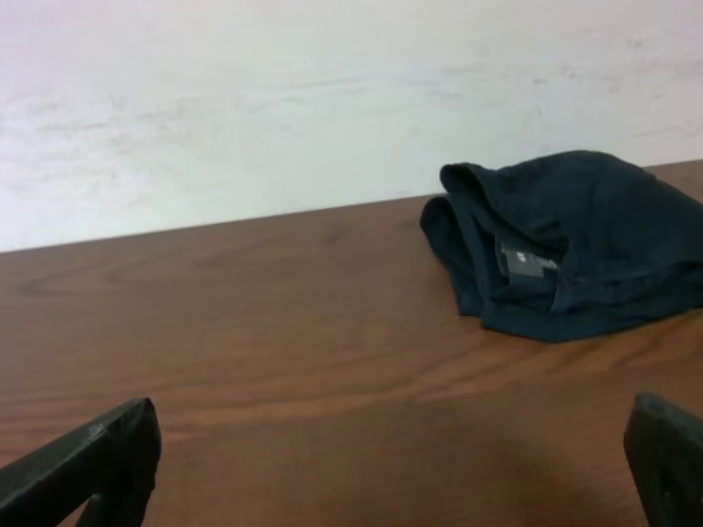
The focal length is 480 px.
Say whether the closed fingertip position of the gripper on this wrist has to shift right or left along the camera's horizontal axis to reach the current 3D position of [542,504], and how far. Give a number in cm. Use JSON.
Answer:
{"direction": "right", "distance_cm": 9.6}

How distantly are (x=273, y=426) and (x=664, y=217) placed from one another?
1.170 feet

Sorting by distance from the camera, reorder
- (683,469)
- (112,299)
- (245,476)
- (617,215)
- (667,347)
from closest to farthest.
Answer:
(683,469) → (245,476) → (667,347) → (617,215) → (112,299)

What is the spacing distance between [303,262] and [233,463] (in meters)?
0.244

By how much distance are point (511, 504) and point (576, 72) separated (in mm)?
509

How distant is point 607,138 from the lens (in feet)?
1.960

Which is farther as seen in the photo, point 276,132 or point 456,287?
point 276,132

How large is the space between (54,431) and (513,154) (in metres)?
0.553

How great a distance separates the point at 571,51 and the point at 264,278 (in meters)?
0.444

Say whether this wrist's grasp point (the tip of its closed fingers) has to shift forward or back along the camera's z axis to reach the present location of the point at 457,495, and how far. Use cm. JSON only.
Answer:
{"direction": "forward", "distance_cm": 16.6}

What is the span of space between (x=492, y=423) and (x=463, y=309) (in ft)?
0.380

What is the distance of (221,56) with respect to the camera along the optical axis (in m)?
0.531

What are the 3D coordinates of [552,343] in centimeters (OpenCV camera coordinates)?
(15.5, 6.1, 35.3)

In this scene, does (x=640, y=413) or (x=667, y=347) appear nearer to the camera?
(x=640, y=413)

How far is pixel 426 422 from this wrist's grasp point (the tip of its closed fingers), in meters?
0.229

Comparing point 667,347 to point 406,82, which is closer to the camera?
point 667,347

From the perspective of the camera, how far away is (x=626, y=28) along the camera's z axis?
1.749ft

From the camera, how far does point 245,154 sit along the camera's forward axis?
0.586 meters

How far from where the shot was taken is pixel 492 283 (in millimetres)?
391

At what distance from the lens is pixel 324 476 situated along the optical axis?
0.934 feet

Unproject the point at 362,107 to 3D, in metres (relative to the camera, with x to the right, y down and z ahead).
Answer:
(0.014, -0.185, 0.564)

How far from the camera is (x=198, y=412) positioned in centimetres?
34.5

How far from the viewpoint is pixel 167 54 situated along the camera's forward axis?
1.735 ft

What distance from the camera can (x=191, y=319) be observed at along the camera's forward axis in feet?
1.468

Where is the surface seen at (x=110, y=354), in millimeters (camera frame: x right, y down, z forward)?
(-203, 78, 417)

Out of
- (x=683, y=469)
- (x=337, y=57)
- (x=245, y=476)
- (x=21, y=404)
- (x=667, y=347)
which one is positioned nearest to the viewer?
(x=683, y=469)

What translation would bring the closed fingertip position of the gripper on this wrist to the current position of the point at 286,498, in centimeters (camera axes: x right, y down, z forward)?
(-4.4, 10.1, 18.1)
